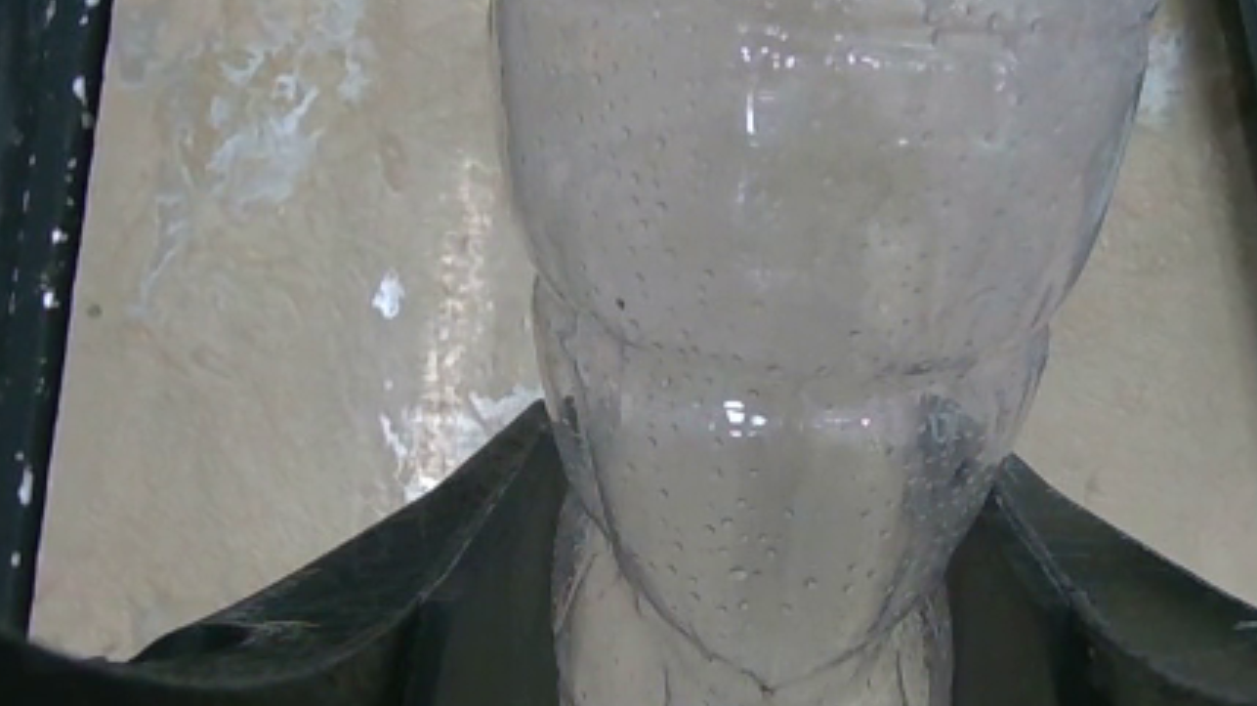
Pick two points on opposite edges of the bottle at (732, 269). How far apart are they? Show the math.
True size ~ 4.2 cm
Endpoints: (537, 269), (1076, 269)
Size in pixels = 1076 - 537 = 539 px
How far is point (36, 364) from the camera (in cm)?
25.5
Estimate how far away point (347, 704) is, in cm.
6.3
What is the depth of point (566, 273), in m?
0.088
